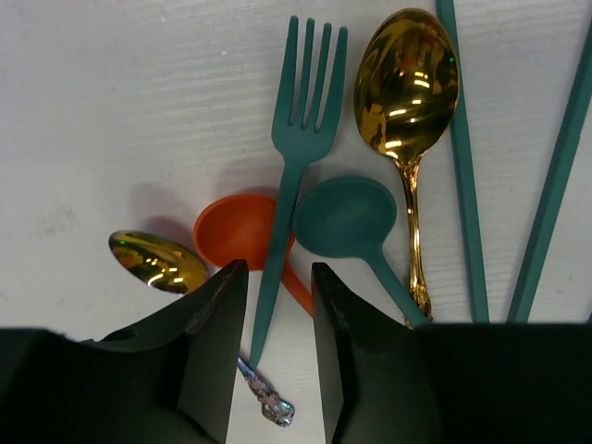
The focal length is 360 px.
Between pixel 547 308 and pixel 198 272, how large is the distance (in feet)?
0.544

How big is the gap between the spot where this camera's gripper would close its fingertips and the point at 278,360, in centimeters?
7.8

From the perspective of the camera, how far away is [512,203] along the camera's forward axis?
146 mm

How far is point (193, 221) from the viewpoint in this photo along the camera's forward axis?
0.161 metres

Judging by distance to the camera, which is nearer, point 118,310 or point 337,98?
point 337,98

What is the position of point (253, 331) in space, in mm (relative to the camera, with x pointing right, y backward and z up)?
(-20, -190, -54)

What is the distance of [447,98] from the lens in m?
0.112

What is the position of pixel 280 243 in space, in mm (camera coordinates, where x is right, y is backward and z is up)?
(-5, -152, -6)

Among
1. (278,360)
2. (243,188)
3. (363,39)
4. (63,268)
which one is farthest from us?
(278,360)

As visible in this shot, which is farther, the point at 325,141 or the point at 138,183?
the point at 138,183

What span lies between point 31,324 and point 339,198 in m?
0.189

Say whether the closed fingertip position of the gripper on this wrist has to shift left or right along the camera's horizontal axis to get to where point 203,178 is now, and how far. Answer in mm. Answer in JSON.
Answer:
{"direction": "left", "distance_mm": 32}

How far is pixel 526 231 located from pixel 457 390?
0.488 ft

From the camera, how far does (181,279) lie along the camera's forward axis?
6.33 inches

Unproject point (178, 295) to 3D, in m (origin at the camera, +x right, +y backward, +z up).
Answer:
(-0.058, -0.183, -0.034)

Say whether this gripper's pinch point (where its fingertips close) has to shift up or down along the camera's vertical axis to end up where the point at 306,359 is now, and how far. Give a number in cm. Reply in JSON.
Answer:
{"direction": "down", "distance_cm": 5.6}

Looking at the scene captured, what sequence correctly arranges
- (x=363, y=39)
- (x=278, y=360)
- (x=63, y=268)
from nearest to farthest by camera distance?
(x=363, y=39)
(x=63, y=268)
(x=278, y=360)

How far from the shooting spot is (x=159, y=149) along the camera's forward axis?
14.5 centimetres

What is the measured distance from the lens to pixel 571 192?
142 millimetres

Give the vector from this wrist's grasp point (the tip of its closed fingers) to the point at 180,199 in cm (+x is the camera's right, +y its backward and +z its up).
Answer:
(-4.3, -0.6, 2.9)

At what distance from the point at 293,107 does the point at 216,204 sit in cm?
4.6

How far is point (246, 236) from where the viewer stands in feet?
0.494

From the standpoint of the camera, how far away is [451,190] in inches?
5.72

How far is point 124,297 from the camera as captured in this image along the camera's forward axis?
7.34 inches

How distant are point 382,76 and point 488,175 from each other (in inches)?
2.57

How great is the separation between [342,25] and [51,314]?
0.204 m

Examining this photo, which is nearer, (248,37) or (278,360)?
(248,37)
